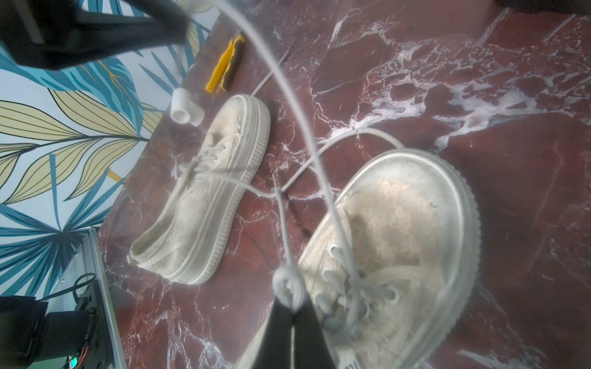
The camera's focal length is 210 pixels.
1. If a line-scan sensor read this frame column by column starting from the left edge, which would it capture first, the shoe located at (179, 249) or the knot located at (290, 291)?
the shoe
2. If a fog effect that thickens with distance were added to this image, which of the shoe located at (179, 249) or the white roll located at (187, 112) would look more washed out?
the white roll
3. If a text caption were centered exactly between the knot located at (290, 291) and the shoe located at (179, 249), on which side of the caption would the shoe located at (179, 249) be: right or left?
left
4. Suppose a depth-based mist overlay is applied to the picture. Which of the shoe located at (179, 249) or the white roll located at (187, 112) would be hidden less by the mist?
the shoe
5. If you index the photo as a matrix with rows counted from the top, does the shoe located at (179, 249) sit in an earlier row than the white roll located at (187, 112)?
no
